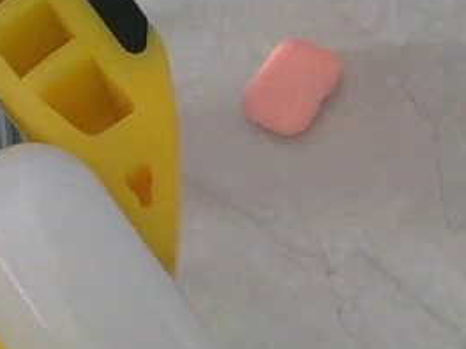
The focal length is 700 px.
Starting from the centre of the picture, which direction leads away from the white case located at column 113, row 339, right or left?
right
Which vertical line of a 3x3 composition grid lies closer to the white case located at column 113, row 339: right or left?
left
